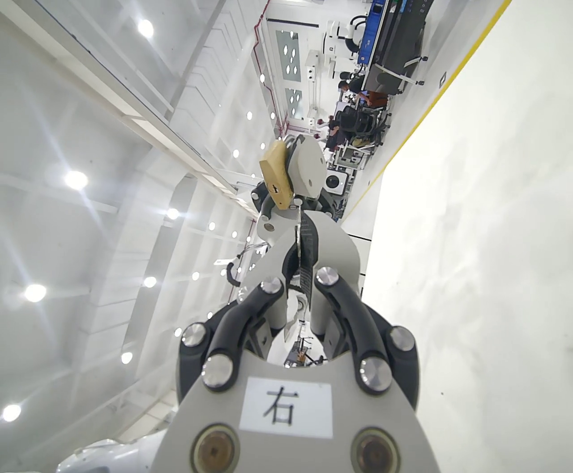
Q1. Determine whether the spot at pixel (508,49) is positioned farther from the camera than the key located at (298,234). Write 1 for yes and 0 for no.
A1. 1

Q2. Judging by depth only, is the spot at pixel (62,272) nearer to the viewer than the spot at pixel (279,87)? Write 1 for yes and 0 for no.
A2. 1

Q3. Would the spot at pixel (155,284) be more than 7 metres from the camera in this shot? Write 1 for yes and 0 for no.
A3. 0

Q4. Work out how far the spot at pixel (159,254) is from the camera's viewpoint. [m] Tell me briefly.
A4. Depth: 4.00 metres.

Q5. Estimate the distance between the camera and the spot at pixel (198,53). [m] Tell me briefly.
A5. I'd say 3.61 metres.

